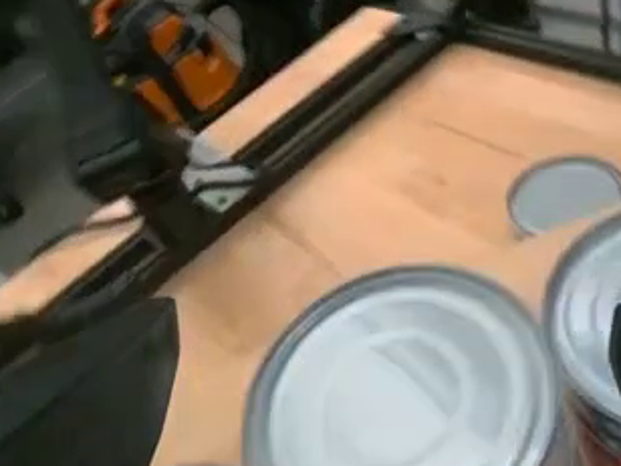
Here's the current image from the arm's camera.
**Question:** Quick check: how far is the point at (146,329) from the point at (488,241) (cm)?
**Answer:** 44.1

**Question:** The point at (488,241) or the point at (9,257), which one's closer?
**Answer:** point at (488,241)

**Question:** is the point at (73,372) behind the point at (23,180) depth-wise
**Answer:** No

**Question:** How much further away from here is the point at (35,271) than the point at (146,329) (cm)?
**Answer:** 61.7

